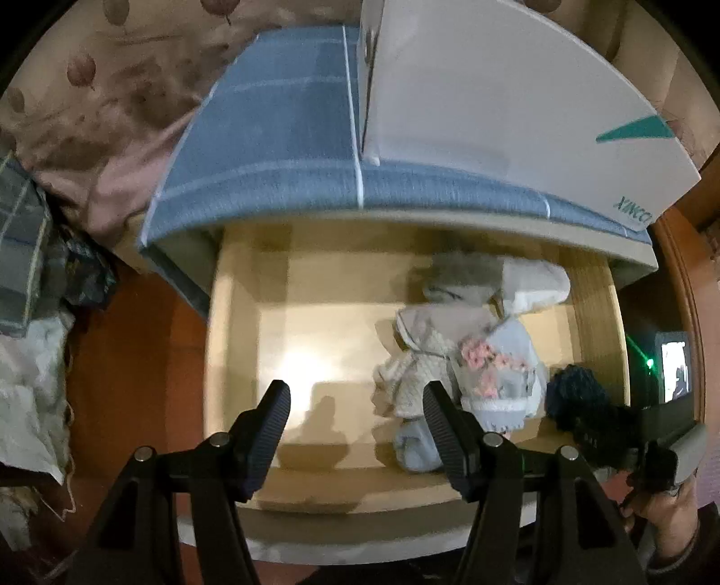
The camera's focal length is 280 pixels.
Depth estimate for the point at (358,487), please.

16.7 centimeters

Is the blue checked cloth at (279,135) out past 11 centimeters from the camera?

Yes

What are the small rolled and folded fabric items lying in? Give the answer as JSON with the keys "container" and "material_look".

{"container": "open drawer", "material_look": "light wood"}

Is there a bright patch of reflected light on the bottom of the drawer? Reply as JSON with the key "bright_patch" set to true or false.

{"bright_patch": true}

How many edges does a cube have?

A cube has twelve edges.

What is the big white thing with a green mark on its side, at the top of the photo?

It is a white box, which looks like cardboard.

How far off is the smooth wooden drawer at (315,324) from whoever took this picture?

25.7 centimeters

